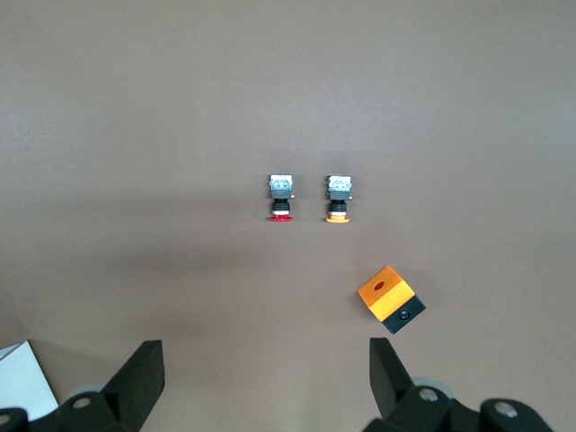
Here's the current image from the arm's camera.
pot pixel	can't see any pot
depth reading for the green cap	not in frame
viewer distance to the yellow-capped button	56.8 cm
